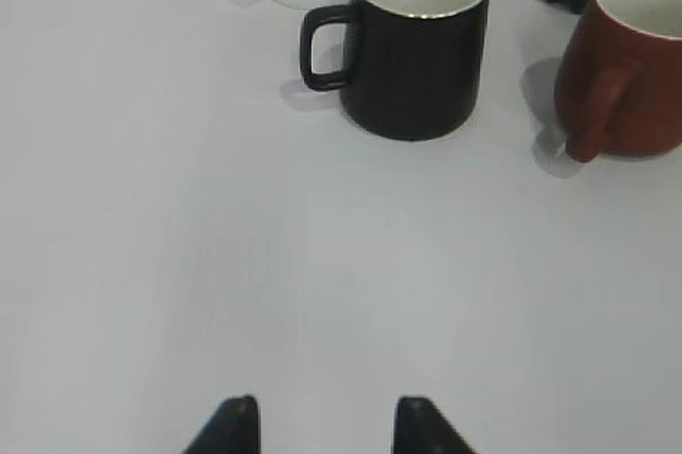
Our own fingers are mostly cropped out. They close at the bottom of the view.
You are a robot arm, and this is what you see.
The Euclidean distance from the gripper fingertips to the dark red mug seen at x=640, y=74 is 0.353m.
